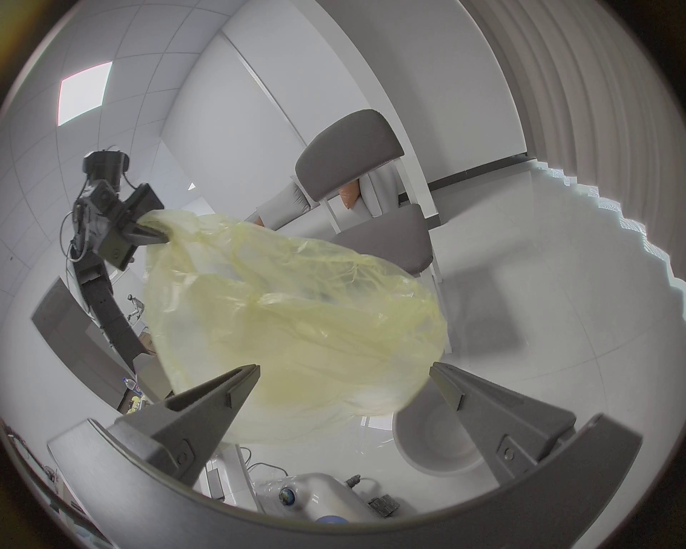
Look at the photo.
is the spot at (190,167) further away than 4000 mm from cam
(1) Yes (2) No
2
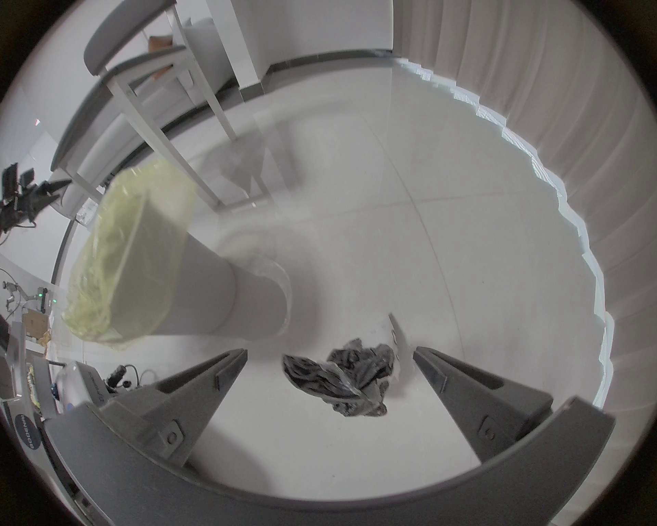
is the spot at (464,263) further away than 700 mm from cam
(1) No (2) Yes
1
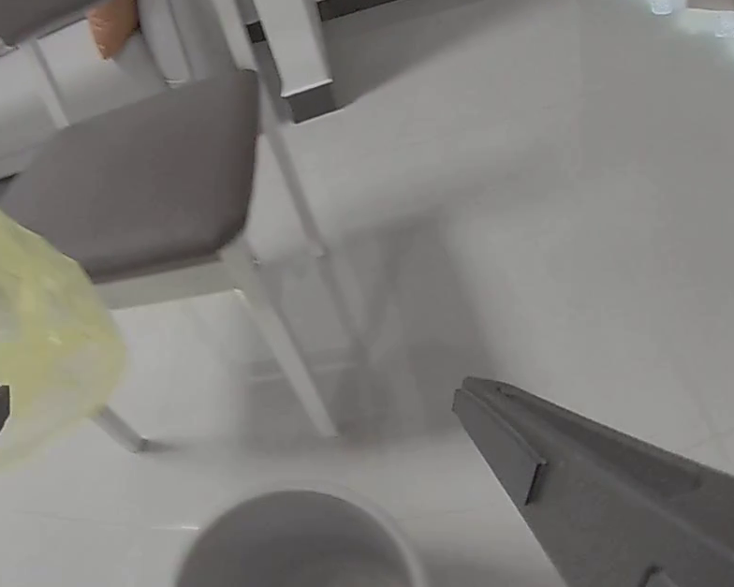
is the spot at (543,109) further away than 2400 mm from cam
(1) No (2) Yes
1
